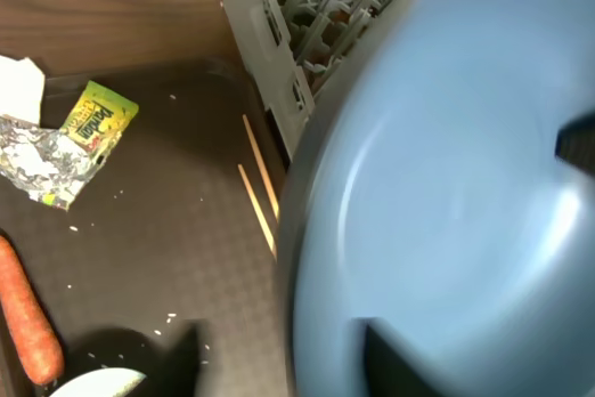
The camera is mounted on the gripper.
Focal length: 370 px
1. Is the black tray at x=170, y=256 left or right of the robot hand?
left
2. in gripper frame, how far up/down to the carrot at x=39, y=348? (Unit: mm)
169 mm down
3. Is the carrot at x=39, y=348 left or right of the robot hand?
left
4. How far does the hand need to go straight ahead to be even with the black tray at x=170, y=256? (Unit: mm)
approximately 245 mm
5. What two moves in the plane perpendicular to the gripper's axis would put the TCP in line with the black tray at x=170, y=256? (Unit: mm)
112 mm left; 139 mm down
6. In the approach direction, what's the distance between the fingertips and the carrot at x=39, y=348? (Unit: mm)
approximately 151 mm
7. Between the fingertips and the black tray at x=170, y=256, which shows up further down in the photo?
the fingertips
